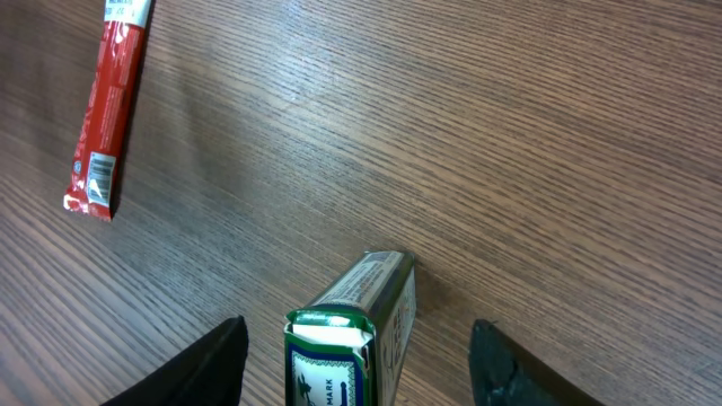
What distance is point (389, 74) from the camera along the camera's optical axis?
0.18 m

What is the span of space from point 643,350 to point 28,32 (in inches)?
16.53

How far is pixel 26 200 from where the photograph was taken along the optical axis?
264mm

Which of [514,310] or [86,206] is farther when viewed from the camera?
[86,206]

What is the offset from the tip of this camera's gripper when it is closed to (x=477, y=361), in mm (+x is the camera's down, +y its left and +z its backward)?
(4, -29, 7)

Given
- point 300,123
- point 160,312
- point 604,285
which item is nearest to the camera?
point 604,285

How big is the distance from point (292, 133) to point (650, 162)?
164 millimetres

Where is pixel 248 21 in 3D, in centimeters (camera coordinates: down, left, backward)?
(-10.3, 6.2, -20.8)

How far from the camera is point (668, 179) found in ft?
0.48

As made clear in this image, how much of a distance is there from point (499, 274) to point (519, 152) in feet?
0.18

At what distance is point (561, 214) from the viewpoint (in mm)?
157

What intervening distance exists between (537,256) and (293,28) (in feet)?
0.56

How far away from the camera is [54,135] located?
0.26m

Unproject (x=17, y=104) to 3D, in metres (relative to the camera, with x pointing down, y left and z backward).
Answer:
(-0.073, 0.252, -0.269)

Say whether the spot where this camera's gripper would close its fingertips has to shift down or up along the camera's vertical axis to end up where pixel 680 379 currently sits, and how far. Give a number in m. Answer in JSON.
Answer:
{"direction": "down", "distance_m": 0.035}

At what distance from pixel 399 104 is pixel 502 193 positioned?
65mm

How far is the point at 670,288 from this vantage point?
145 millimetres

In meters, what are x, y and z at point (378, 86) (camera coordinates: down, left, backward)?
(-0.058, -0.011, -0.184)

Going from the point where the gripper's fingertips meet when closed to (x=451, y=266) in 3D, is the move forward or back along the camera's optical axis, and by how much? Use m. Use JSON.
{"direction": "forward", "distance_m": 0.076}

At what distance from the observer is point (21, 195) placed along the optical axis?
0.27 meters

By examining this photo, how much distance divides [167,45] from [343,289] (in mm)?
206

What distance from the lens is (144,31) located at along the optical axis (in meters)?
0.23

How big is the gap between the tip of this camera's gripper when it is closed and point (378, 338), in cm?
0.9

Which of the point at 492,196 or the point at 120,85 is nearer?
the point at 492,196

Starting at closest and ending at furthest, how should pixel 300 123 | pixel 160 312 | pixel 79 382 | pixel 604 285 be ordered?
pixel 604 285 → pixel 300 123 → pixel 160 312 → pixel 79 382

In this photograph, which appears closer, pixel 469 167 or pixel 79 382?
pixel 469 167

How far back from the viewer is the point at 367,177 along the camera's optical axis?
0.605 feet
